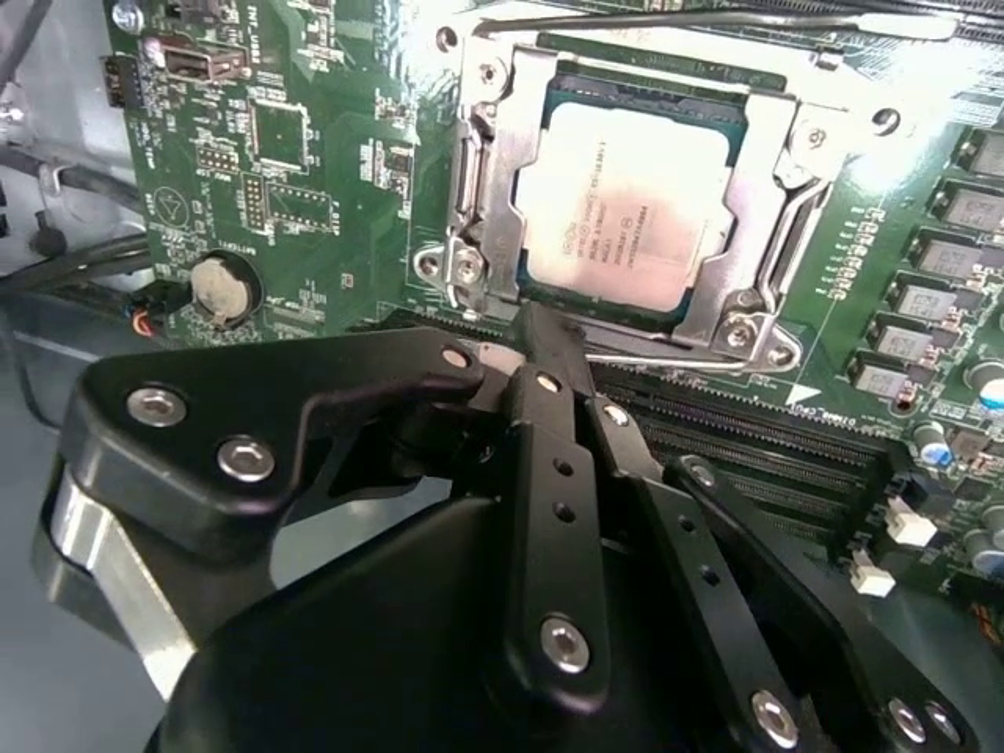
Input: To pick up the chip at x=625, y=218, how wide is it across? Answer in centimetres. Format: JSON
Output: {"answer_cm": 4.9}
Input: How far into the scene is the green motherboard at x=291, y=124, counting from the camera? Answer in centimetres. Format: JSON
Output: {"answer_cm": 16.3}
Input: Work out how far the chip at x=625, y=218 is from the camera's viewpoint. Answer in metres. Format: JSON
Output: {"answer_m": 0.143}
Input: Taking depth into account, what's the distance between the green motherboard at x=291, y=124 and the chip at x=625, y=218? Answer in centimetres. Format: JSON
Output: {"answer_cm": 9.2}
